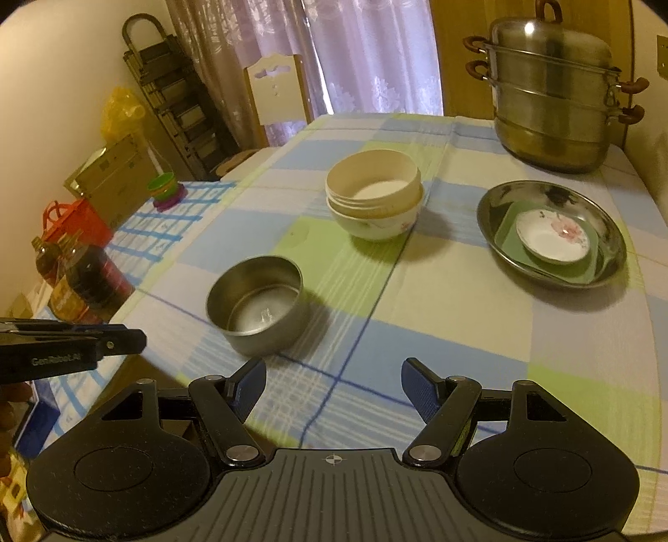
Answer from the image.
At what distance from the camera does the spot at x=310, y=439 appear, in inches?
Answer: ~10.1 inches
So how far away from us is the small white flowered saucer near x=553, y=236 in this picture, in inches?
Answer: ~13.4 inches
How much distance separates the camera from the steel bowl near x=257, y=304, in inches?
Answer: ~14.8 inches
Next, the distance between the spot at x=358, y=351 and the small white flowered saucer near x=553, y=236. Measure in inches.
Answer: ~11.9 inches
What is the depth value of the large steel steamer pot near x=555, y=100, in inches?
Answer: ~13.5 inches
The spot at x=358, y=351 further away than the spot at x=373, y=281? Reply YES or NO.
Answer: NO
Please report the distance between the lens and the spot at x=228, y=242. Measure in inches.
Answer: ~19.2 inches
